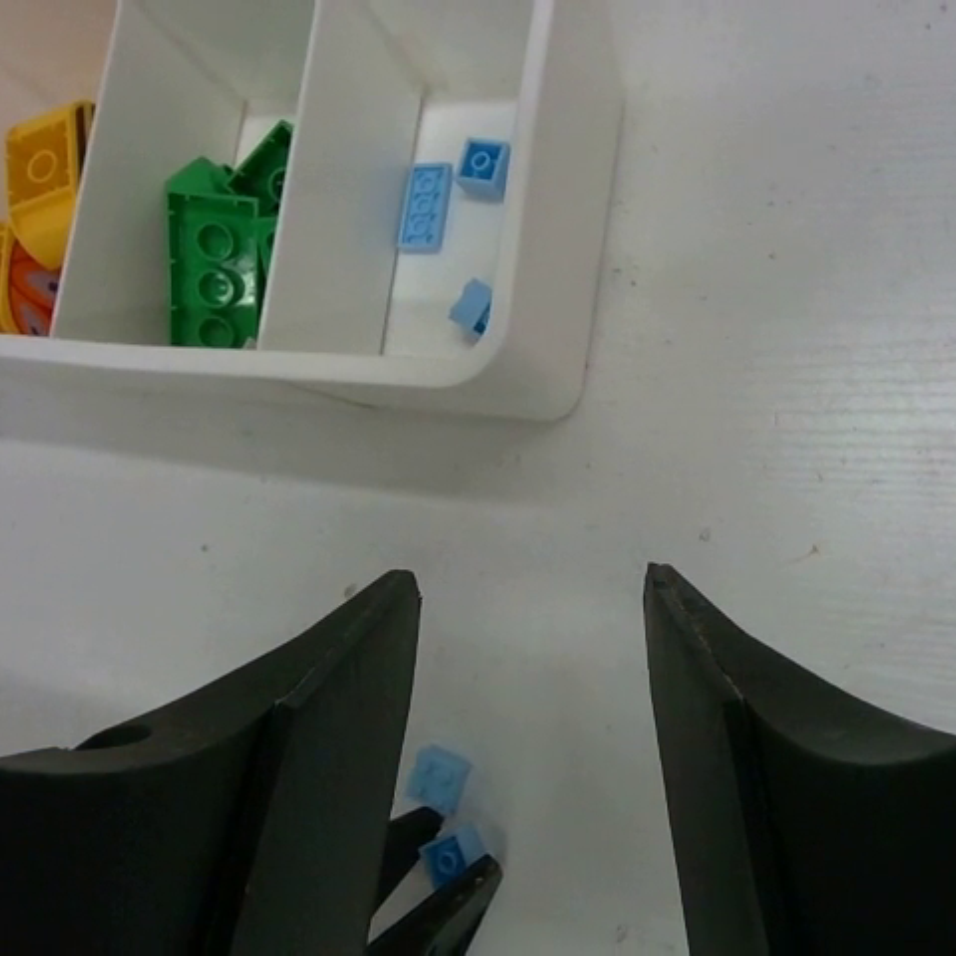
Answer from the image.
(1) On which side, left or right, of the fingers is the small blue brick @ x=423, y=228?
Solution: Left for the small blue brick @ x=423, y=228.
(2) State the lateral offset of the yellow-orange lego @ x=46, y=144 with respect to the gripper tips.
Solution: About 0.192 m left.
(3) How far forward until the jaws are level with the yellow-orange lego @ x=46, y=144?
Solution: The yellow-orange lego @ x=46, y=144: 0.215 m.
